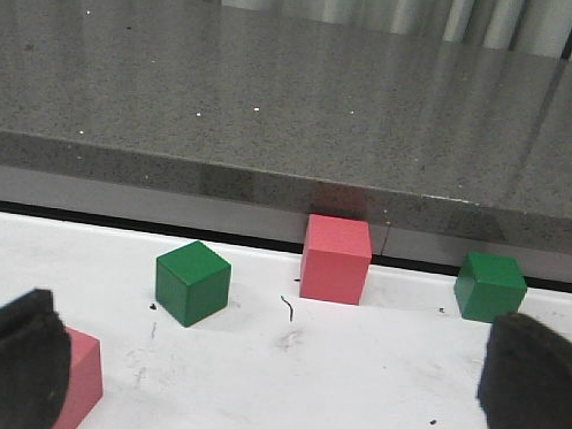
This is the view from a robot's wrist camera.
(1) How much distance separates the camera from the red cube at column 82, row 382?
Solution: 0.39 metres
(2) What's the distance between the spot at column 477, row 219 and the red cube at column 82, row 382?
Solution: 0.39 metres
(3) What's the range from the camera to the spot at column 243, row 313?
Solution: 0.52 metres
